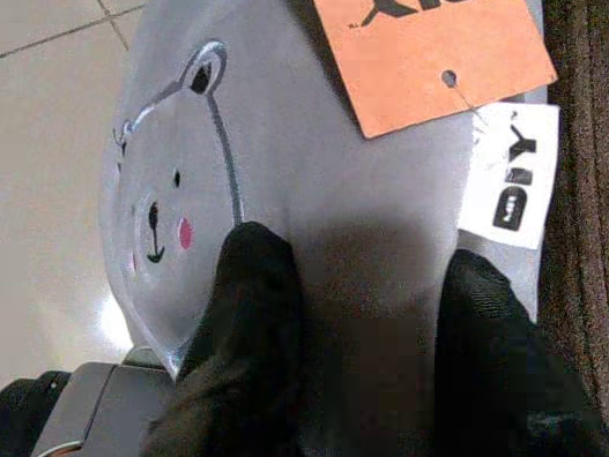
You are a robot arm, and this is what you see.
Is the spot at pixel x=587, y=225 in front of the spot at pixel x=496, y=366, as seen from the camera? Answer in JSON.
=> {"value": false}
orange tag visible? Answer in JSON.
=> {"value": true}
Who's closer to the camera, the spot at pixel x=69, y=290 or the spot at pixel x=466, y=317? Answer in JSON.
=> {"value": "spot at pixel x=466, y=317"}
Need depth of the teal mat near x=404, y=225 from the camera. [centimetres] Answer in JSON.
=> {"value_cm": null}
